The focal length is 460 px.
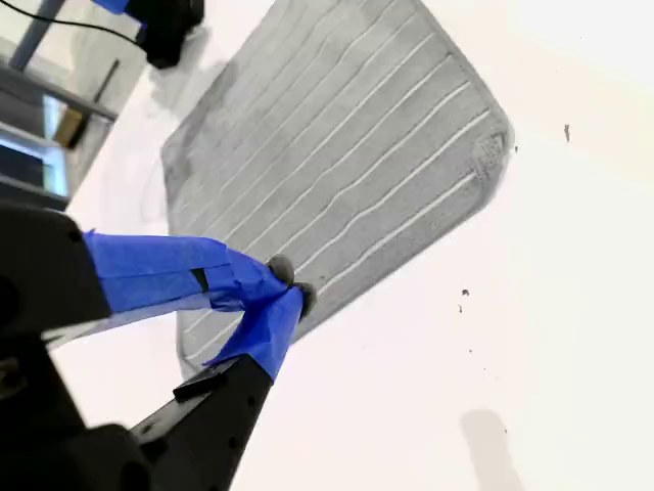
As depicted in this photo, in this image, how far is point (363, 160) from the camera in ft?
0.948

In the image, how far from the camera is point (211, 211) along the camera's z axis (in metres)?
0.415

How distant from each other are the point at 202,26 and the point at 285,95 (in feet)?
0.823

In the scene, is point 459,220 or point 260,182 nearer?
point 459,220

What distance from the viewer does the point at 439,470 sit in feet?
0.668

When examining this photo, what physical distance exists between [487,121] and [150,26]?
18.99 inches

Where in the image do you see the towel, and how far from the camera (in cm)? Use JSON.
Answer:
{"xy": [328, 153], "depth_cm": 31.6}

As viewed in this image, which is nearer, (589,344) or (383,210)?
(589,344)

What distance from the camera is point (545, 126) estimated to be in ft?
0.690

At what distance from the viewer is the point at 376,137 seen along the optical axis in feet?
0.938

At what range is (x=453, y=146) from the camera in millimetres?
244

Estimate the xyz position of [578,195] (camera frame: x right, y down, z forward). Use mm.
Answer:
(103, -21, 193)

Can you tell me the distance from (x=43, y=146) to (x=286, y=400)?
3.053m

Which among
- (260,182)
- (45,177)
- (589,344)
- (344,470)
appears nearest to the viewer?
(589,344)

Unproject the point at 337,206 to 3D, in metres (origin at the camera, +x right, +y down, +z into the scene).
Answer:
(0.004, -0.025, 0.295)

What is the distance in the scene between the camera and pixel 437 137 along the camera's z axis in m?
0.252

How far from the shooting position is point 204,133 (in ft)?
1.529

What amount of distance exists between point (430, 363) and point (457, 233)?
64mm
